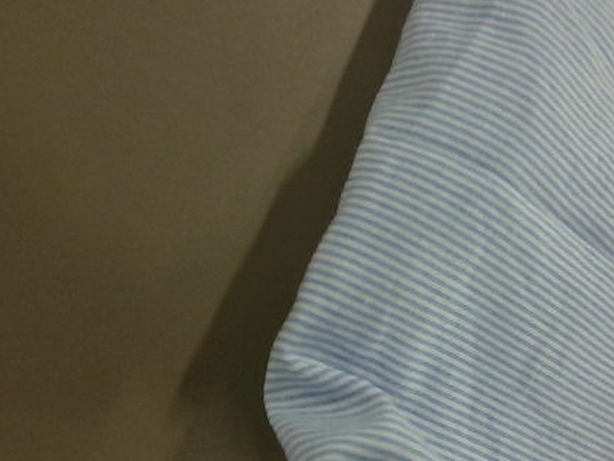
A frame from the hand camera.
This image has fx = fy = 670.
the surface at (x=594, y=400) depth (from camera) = 19.1 cm
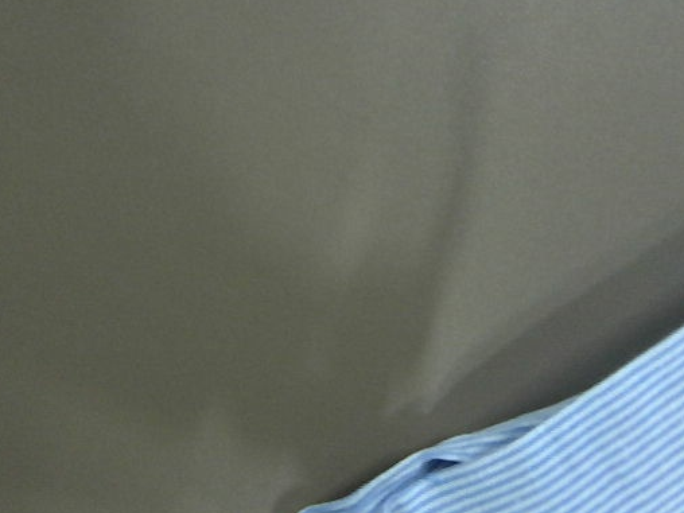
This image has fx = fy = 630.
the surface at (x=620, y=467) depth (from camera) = 15.4 cm
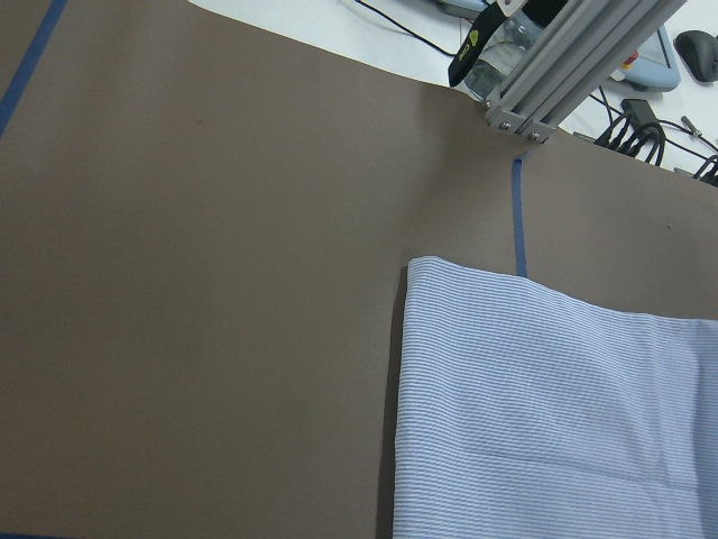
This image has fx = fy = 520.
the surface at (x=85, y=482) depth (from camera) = 27.3 cm
